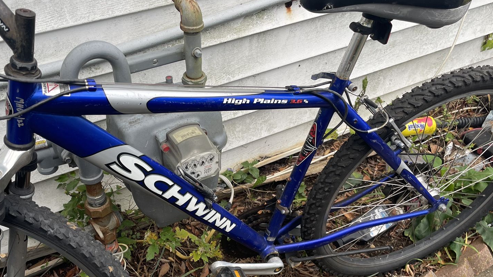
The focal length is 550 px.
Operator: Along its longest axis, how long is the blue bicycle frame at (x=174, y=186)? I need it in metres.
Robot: 0.97 m
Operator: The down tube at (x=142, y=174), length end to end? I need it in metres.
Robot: 0.61 m
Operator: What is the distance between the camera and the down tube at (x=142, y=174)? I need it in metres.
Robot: 1.24 m
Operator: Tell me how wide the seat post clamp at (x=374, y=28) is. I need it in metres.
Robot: 0.05 m
